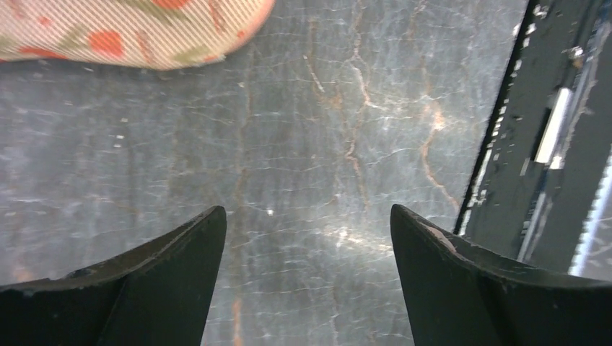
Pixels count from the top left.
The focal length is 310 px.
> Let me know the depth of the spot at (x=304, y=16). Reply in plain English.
I'd estimate 25.1 cm.
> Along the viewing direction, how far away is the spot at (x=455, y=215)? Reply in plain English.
27.7 cm.
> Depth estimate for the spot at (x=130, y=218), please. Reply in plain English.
The camera is 24.9 cm from the spot at (x=130, y=218).
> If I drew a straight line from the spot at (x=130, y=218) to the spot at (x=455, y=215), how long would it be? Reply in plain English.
Around 27.5 cm.
